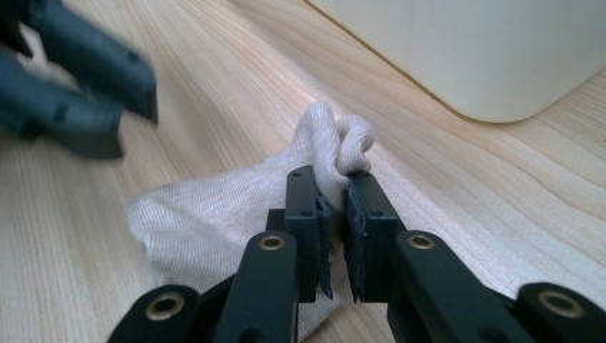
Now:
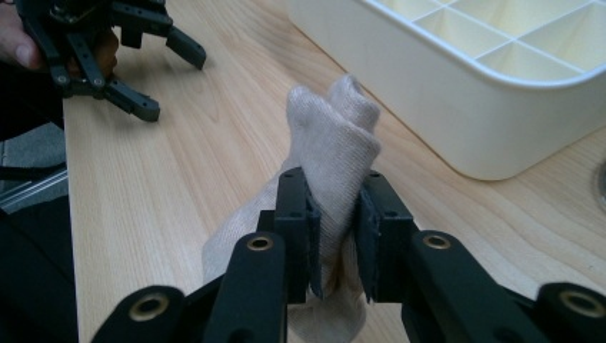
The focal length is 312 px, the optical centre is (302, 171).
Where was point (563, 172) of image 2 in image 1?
[597, 105]
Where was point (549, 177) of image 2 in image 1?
[579, 114]
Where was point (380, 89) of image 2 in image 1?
[356, 16]
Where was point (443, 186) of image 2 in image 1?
[444, 135]
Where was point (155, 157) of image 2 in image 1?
hidden
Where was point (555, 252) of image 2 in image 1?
[599, 209]
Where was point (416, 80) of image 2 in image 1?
out of view
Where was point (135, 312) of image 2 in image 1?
on the gripper
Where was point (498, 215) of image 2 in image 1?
[518, 166]
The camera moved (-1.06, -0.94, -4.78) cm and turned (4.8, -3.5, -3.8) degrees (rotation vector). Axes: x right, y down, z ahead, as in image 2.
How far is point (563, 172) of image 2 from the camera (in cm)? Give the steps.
Match in image 1: (597, 105)
Lens distortion: small
With the camera's turn undone = (597, 105) rotated by (-4.8, 3.5, 3.8) degrees = (635, 150)
Shift in x = 635 - 563 = 72 px
Pixels from centre = 635 - 302 = 333 px
Depth = (focal length · move right - pixels from centre · move ahead) / shift = (312 · (-1.06) - 333 · (-4.78)) / 72 = (-330.72 - (-1591.74)) / 72 = 1261.02 / 72 = 17.5 cm
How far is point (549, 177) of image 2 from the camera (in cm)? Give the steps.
Match in image 1: (579, 114)
Lens distortion: small
With the camera's turn undone = (579, 114) rotated by (-4.8, 3.5, 3.8) degrees = (615, 158)
Shift in x = 615 - 549 = 66 px
Pixels from centre = 615 - 302 = 313 px
Depth = (focal length · move right - pixels from centre · move ahead) / shift = (312 · (-1.06) - 313 · (-4.78)) / 66 = (-330.72 - (-1496.14)) / 66 = 1165.42 / 66 = 17.7 cm
